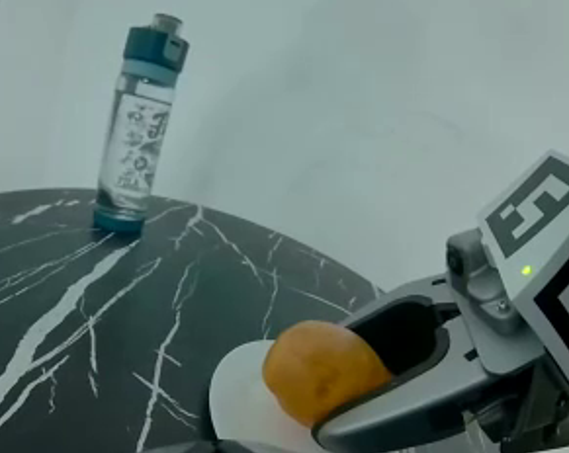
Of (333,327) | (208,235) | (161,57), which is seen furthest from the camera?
(208,235)

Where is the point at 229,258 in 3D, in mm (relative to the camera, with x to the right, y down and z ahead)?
(-76, 44, 407)

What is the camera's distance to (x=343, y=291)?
46.6 centimetres

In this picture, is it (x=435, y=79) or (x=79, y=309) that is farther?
(x=435, y=79)

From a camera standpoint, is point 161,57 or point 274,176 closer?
point 161,57

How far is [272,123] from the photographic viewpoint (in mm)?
670

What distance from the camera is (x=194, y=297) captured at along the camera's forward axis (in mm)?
282

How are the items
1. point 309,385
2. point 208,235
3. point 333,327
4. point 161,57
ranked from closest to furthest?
point 309,385 → point 333,327 → point 161,57 → point 208,235

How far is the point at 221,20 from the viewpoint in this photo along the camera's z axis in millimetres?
657

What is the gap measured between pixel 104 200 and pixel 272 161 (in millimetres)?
421

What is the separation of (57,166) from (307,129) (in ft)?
2.44

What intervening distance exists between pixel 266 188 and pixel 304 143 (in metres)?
0.13

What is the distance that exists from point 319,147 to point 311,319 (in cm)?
42.3

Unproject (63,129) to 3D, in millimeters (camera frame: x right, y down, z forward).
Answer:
(-644, -329, 743)

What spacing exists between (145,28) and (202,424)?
378mm

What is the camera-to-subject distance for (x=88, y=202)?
0.40 meters

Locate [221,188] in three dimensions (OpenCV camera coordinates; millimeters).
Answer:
(-150, -96, 719)

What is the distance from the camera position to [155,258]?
1.056 feet

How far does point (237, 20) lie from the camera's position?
25.58 inches

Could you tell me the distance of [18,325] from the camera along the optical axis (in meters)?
0.15

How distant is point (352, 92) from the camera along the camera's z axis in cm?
62.5

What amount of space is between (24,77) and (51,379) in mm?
984

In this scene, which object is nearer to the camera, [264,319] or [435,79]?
[264,319]
